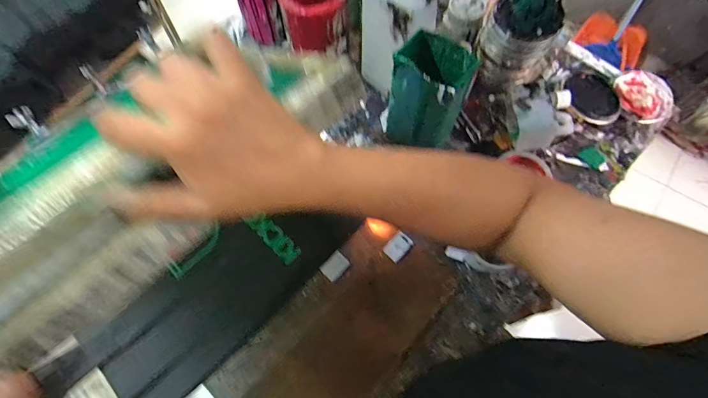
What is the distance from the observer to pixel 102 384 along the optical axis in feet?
1.665

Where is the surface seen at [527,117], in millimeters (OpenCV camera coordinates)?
(269, -126, 579)

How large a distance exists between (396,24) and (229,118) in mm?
358

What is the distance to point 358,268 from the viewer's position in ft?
1.866

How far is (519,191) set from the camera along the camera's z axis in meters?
0.320

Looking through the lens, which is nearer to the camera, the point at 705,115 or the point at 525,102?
the point at 525,102

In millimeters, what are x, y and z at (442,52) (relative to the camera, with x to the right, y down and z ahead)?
(117, -192, 490)

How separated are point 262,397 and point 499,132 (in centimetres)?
53.7

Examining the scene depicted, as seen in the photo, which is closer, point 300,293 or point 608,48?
point 300,293

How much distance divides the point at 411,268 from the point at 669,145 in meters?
1.575

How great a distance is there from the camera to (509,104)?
58.9 centimetres

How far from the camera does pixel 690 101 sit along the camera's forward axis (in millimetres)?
1622

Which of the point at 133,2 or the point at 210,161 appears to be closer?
the point at 210,161

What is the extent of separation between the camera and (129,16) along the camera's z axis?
123.5cm

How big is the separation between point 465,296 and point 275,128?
410 mm

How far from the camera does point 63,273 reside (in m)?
0.271

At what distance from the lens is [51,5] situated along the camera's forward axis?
4.083 feet

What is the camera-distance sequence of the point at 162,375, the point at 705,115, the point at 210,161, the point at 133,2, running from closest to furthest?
the point at 210,161
the point at 162,375
the point at 133,2
the point at 705,115

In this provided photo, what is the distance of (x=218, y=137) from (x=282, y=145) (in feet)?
0.141

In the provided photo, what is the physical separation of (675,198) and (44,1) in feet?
8.218

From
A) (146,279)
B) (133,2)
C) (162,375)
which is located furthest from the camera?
(133,2)

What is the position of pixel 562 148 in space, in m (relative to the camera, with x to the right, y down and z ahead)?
(0.352, -0.086, 0.631)

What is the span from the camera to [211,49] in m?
0.250
